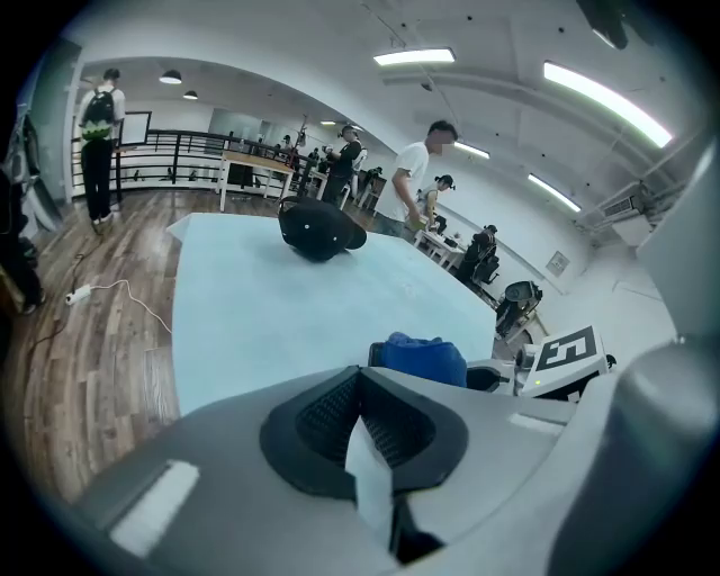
depth order point (489, 330) vs point (404, 167) - farther = Point (404, 167)
true distance the cloth located at (421, 358) to point (396, 272) = 457 mm
farther of point (474, 304) and the cloth located at (421, 358) = Point (474, 304)
